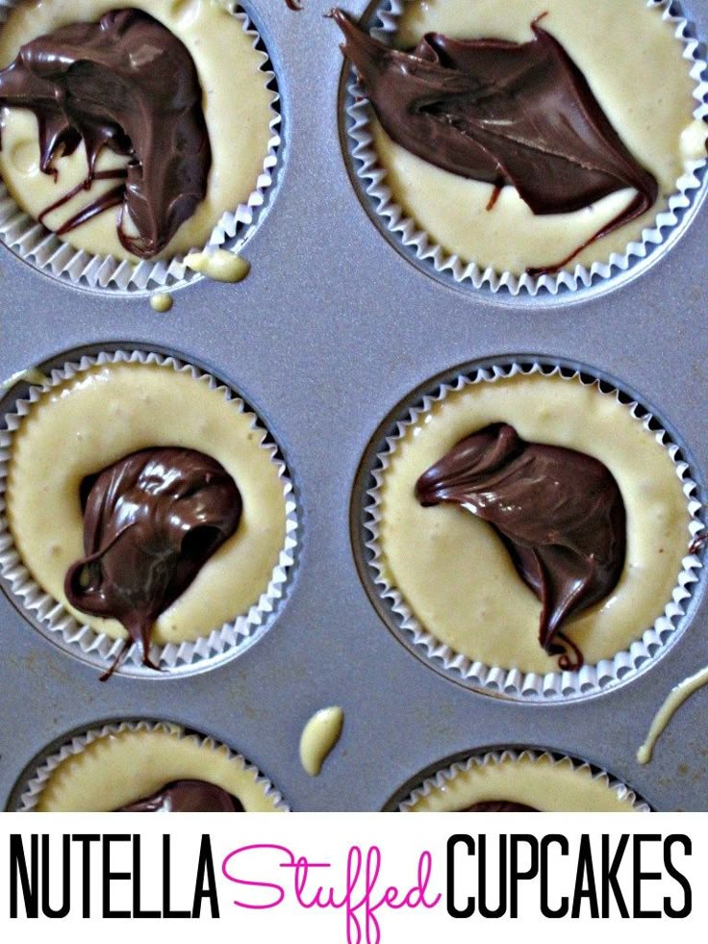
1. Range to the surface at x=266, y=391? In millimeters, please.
312 millimetres
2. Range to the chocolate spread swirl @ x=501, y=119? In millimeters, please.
293 millimetres
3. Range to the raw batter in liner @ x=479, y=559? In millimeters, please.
312 millimetres
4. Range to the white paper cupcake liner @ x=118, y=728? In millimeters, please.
332 millimetres
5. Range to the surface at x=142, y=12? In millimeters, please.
306 millimetres
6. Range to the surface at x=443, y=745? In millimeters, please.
318 millimetres
